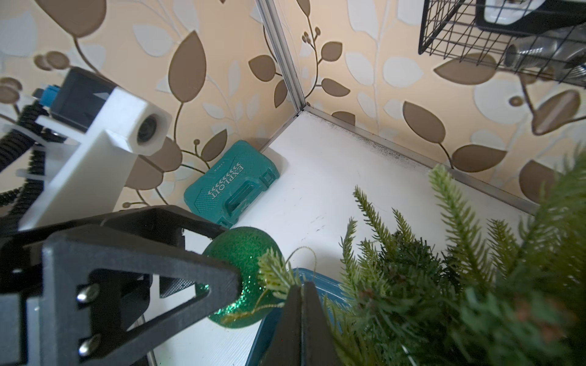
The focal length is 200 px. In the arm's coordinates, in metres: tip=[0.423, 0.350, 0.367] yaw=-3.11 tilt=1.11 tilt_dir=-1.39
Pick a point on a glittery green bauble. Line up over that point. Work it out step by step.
Glittery green bauble: at (239, 245)
Spot straight below the gripper: (357, 329)
Error right in the picture ≈ -0.038 m
Error up in the picture ≈ 0.027 m
Picture right, in the arm's axes = (cos(yaw), sin(yaw)) = (cos(-3.11), sin(-3.11)) = (-1.000, -0.032)
Picture up, in the arm's axes = (-sin(yaw), cos(yaw)) = (0.032, -1.000)
Move = error right × picture right + error up × picture up = -0.038 × (-1.000, -0.032) + 0.027 × (0.032, -1.000) = (0.039, -0.026) m
Goal = tip + move = (0.423, 0.350) + (0.039, -0.026) = (0.462, 0.324) m
Distance to move = √(0.039² + (-0.026)²) = 0.047 m
Lined up already (within 0.02 m)? 0.047 ≥ 0.02, so no
